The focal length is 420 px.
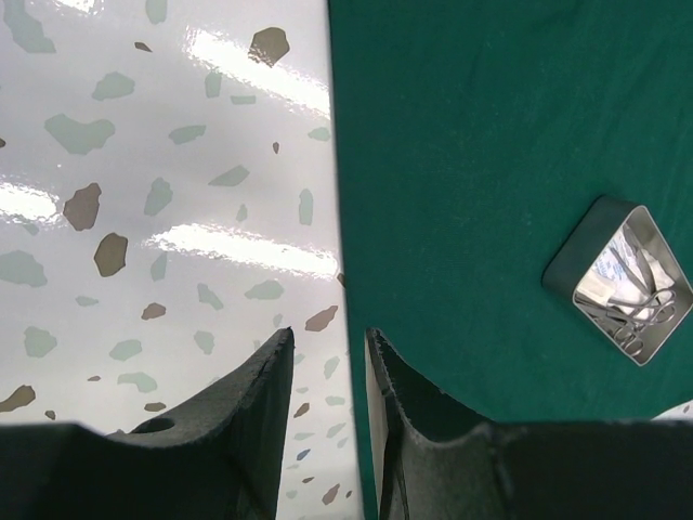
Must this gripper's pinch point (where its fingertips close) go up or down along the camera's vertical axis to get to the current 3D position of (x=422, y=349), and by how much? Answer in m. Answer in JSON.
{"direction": "down", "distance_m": 0.036}

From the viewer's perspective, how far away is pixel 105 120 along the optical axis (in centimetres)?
16.2

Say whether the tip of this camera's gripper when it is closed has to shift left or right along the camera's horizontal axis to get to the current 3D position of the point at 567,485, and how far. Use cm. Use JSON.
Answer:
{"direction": "right", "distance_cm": 2.4}

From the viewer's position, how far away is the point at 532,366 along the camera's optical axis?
37.6 cm

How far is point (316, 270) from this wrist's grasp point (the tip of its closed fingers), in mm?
89

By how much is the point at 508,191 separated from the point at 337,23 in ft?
0.50

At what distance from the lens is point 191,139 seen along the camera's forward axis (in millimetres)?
178

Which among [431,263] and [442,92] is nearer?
[442,92]

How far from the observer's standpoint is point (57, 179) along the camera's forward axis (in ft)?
0.53

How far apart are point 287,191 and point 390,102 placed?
0.07 metres

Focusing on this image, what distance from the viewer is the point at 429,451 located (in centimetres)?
4.4

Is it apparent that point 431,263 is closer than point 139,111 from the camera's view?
No

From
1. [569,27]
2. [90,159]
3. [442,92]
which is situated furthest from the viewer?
[569,27]

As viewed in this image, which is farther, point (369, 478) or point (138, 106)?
point (369, 478)

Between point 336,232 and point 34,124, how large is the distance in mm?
136

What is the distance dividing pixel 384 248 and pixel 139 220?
0.13 m

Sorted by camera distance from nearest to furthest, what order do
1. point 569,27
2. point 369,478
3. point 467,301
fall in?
point 569,27, point 467,301, point 369,478

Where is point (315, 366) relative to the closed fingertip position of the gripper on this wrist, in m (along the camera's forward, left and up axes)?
(0.113, 0.015, -0.039)

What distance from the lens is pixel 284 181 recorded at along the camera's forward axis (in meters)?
0.20

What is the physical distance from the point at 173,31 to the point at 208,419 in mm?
152

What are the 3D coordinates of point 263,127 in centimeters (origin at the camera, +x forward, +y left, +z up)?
(19.0, 4.1, 6.2)

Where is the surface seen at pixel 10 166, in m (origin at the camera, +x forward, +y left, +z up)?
(0.154, 0.127, 0.036)

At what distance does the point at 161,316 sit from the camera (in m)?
0.20

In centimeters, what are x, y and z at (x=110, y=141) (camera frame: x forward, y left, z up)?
(16.5, 9.6, 4.8)

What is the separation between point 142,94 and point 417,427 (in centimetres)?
16.3

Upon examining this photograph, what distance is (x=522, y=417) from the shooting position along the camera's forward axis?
0.41 metres

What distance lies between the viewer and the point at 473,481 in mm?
37
